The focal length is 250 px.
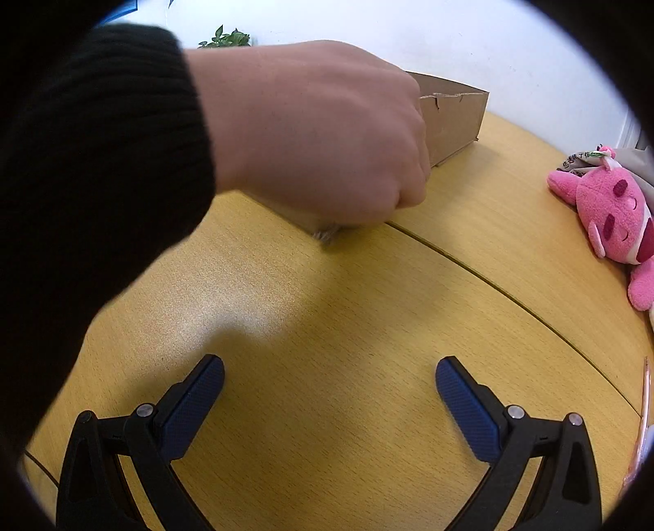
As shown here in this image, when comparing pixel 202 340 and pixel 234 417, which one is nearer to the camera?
pixel 234 417

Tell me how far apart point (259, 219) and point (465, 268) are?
15.7 cm

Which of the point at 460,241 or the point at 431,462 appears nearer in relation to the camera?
the point at 431,462

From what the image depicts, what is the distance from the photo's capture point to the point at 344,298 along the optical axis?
0.467 feet

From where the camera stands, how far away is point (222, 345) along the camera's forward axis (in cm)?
12.5

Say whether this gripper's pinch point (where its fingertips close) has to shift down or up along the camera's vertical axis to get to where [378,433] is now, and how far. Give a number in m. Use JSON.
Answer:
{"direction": "down", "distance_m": 0.034}

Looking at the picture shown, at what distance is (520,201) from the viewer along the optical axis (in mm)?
211

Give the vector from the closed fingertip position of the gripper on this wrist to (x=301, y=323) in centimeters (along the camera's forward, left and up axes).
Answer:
(0.4, 1.5, 1.2)

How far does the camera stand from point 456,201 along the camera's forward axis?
0.662 ft

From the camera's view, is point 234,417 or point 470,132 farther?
point 470,132

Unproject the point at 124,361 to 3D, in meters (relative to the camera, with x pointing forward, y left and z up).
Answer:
(0.114, 0.131, -0.053)

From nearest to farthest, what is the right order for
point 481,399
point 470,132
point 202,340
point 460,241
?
point 481,399
point 202,340
point 460,241
point 470,132

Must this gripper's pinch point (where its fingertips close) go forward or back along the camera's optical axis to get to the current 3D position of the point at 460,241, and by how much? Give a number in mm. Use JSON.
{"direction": "forward", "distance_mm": 41}

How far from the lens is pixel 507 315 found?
130 mm

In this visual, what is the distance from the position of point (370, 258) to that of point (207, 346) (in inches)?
4.47

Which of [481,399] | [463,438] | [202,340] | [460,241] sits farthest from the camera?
[460,241]

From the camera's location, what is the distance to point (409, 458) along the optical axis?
8.8 centimetres

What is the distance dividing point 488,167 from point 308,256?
0.905 ft

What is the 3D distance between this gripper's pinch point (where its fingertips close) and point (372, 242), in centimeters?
7.9

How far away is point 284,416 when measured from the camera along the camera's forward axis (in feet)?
0.339

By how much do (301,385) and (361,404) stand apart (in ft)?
0.099

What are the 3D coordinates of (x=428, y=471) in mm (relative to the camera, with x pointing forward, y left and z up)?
(83, -46, -89)

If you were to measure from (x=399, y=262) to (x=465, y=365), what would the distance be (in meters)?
0.077

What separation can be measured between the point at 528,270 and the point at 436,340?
11.2 centimetres

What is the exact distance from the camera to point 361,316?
0.135 metres

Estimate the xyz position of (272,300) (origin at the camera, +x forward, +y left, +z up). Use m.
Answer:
(0.142, 0.032, -0.012)

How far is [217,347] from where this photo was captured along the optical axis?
12.4cm
